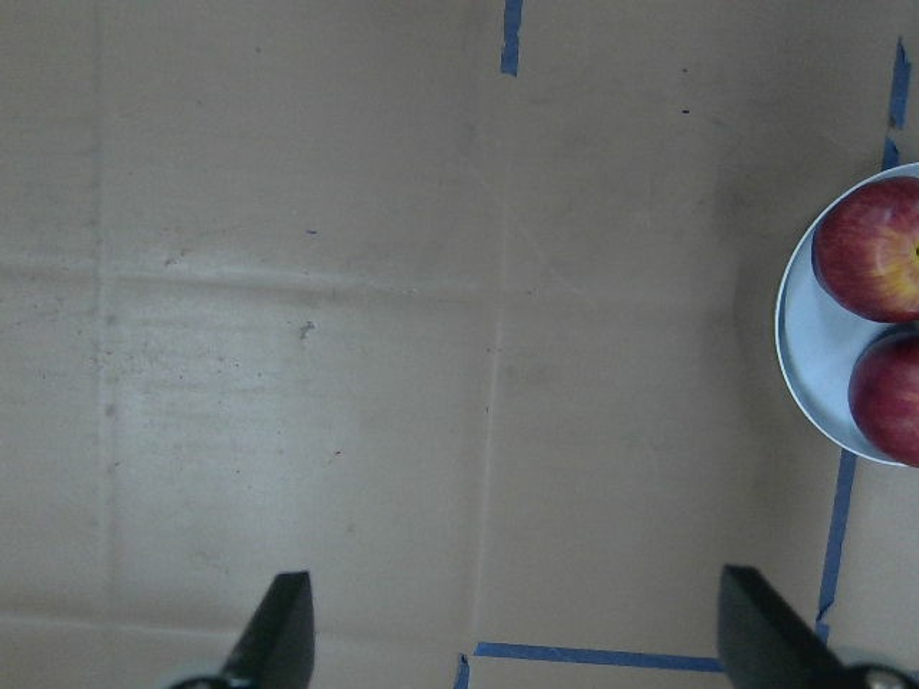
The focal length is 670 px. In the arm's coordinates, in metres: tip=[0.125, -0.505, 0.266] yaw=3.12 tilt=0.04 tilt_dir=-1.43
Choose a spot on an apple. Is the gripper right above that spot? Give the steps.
Apple: at (866, 240)
Where the gripper would land: (488, 411)
Error right in the image ≈ 0.196 m
Error up in the image ≈ 0.098 m
Image right, in the arm's axes = (cos(yaw), sin(yaw)) = (cos(3.12), sin(3.12)) = (-1.000, 0.022)
Image up, in the arm's axes = (-sin(yaw), cos(yaw)) = (-0.022, -1.000)
Move = error right × image right + error up × image up = 0.196 × (-1.000, 0.022) + 0.098 × (-0.022, -1.000) = (-0.198, -0.094) m
Goal = tip + move = (0.125, -0.505) + (-0.198, -0.094) = (-0.073, -0.599) m
Length of the move = √((-0.198)² + (-0.094)²) = 0.219 m
Lined up (within 0.02 m)? 0.219 ≥ 0.02, so no
